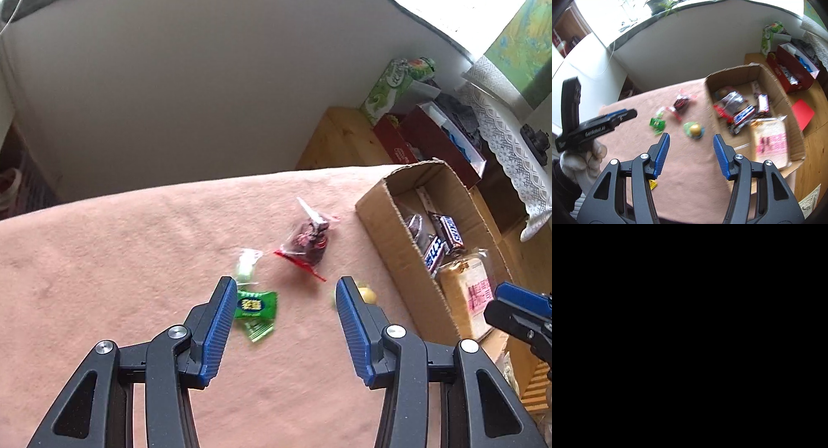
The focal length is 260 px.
What's the camera's distance to point x=390, y=182 in millimetres? A rough figure will do. 277
Tell me which of the green tissue box at x=396, y=87 and the white wall at x=208, y=85 is more distant from the lens. green tissue box
what is distance of the cardboard box at x=380, y=206 to the camera
(Unit: millimetres) A rough figure will do. 257
Point x=187, y=257 or point x=375, y=372: which one is nearer the camera? point x=375, y=372
How far is the dark red snack bag at x=309, y=241 from me, looking through this camera in millimetres? A rough figure will do. 230
Not the pixel distance, the real one: how far is point x=314, y=102 from the dark red snack bag at x=309, y=241 in millimetres? A rough figure will do. 695
Length of the straight line joining the cardboard box at x=380, y=206 and the white wall at x=208, y=85 in millimetres? A rough figure will do. 556
Of point x=314, y=102 and point x=404, y=21, which one is farther from the camera? point x=314, y=102
